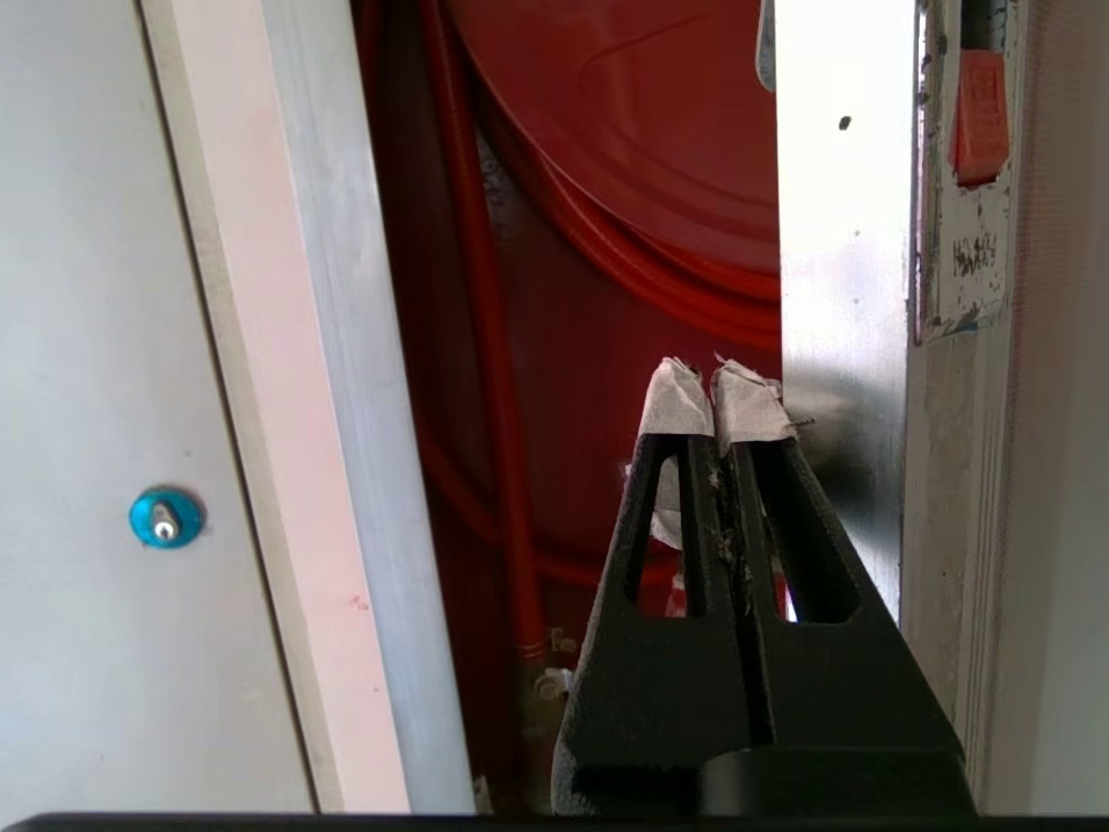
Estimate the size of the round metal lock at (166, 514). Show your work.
Physical size ≈ 4.7 cm
Endpoints: (166, 487), (166, 548)
Apparent size = 548 − 487 = 61 px
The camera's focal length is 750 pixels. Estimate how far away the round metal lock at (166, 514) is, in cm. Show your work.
Distance from the camera = focal length × physical size ÷ apparent size = 750 × 4.7 ÷ 61 = 57.8 cm
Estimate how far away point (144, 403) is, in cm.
55.1
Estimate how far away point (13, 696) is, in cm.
57.4
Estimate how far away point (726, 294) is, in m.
0.473
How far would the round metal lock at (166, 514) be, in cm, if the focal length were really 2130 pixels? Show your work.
Distance from the camera = focal length × physical size ÷ apparent size = 2130 × 4.7 ÷ 61 = 164.1 cm
